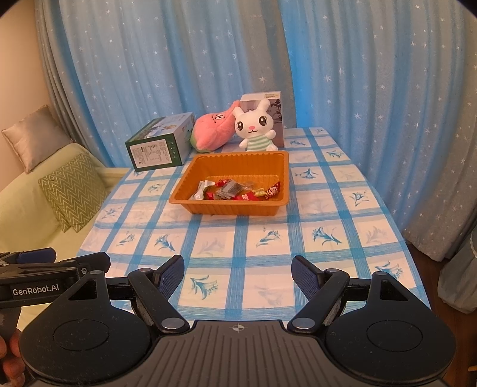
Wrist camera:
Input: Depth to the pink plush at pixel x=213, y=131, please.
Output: around 75.3 cm
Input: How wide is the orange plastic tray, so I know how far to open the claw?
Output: around 28.0 cm
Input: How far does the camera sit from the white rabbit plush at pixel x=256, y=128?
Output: around 65.4 cm
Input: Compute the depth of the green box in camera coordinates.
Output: around 72.6 cm
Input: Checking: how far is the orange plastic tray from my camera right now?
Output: around 62.0 cm
